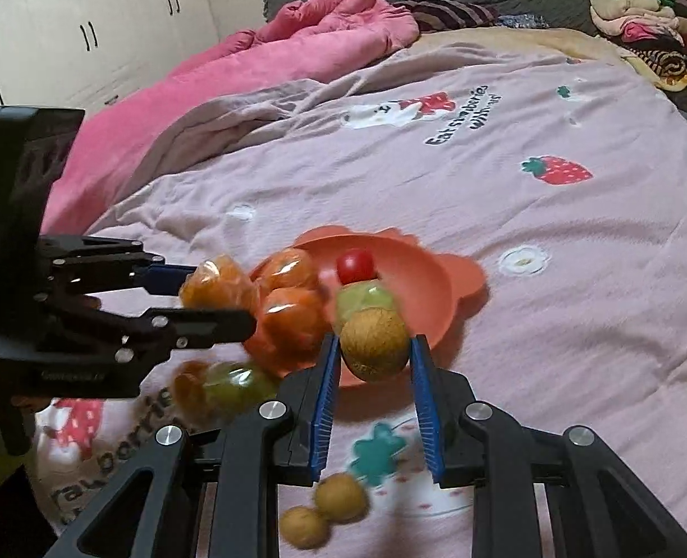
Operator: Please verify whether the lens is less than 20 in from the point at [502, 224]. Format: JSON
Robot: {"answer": true}
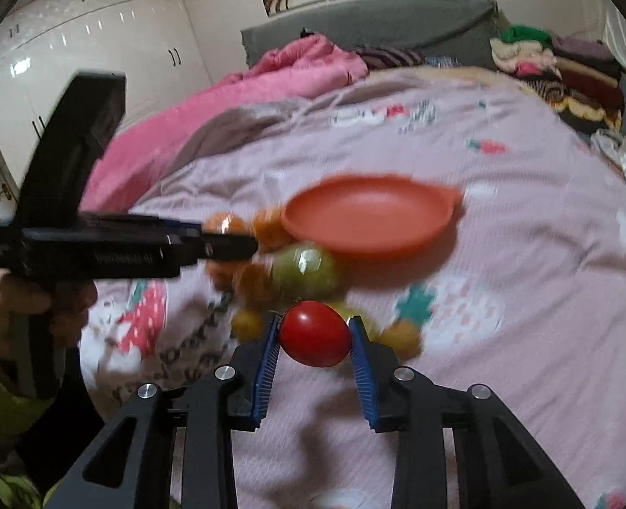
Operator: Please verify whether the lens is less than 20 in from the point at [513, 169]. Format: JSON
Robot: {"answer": true}
